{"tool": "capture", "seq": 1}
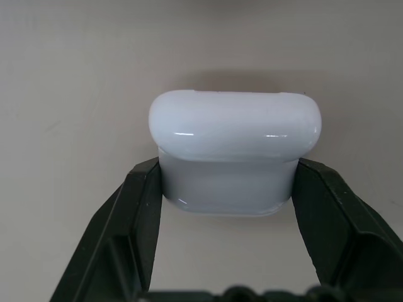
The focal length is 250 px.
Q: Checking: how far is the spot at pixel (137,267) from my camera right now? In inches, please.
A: 2.6
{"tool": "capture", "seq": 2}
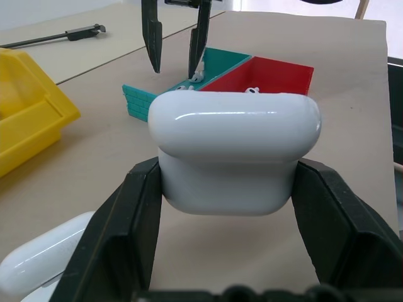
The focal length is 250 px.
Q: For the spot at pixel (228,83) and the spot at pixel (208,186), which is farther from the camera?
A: spot at pixel (228,83)
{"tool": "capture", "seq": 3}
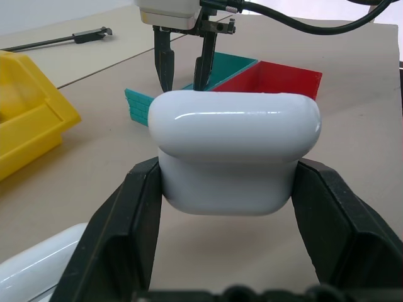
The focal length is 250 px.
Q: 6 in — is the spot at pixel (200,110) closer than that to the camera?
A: yes
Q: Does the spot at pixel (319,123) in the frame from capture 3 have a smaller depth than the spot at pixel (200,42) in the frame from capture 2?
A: yes
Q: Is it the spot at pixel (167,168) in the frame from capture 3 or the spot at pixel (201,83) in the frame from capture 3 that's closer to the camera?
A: spot at pixel (167,168) in the frame from capture 3
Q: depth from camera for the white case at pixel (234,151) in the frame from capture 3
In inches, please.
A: 2.8
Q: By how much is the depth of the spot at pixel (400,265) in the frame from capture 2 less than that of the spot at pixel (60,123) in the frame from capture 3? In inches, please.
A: 5.6
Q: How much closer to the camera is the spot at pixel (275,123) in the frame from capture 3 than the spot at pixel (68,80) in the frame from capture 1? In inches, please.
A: 0.9
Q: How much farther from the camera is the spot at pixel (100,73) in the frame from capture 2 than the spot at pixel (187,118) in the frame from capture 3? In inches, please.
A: 10.9
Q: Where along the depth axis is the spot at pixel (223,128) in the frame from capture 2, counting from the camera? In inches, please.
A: 2.7
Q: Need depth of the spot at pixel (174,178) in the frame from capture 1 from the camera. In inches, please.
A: 3.5
